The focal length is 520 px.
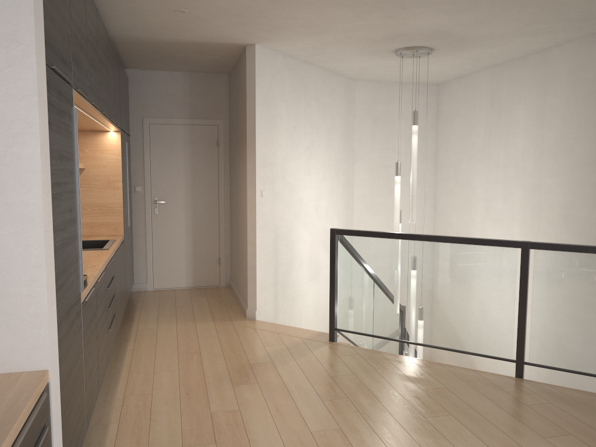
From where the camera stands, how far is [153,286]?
21.3ft

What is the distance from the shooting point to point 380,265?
427 centimetres

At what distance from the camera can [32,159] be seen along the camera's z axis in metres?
1.85

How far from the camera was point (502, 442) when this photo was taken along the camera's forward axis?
2.86 m

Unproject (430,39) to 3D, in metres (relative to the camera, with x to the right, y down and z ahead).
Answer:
(1.22, -1.69, 4.74)

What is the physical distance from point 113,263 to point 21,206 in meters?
2.37

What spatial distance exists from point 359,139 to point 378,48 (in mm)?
1954

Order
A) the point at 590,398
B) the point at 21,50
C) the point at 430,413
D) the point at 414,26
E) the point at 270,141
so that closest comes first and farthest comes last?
the point at 21,50 → the point at 430,413 → the point at 590,398 → the point at 414,26 → the point at 270,141

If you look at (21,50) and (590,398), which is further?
(590,398)

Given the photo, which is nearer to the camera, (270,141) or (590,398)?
(590,398)

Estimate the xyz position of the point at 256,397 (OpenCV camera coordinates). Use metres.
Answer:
(-0.27, 1.15, 3.42)

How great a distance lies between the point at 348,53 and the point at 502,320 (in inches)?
120

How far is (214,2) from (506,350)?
332 centimetres

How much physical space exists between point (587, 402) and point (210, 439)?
2420 mm

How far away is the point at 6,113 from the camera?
5.96 ft

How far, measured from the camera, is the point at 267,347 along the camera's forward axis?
14.4 ft

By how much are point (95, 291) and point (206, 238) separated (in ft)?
11.3

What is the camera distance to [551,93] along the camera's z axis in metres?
5.05

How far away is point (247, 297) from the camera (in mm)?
5283

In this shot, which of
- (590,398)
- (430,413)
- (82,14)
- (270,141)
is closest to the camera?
(82,14)

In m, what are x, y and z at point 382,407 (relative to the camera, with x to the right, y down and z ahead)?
(0.53, 1.17, 3.28)

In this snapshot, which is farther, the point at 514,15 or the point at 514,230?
the point at 514,230

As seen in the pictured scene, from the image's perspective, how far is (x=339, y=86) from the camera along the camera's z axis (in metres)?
6.48
